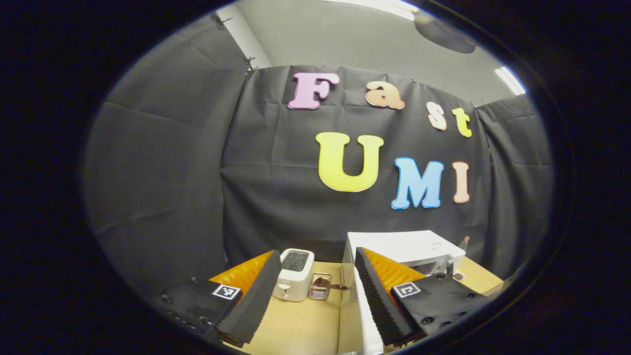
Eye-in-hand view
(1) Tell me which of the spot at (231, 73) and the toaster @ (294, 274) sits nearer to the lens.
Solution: toaster @ (294, 274)
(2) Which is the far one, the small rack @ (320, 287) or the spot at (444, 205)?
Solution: spot at (444, 205)
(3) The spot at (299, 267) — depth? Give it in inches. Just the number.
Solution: 18
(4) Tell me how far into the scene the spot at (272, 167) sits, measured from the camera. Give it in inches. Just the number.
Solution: 29
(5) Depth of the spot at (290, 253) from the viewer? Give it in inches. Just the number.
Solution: 22
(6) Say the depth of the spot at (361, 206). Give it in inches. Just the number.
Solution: 29
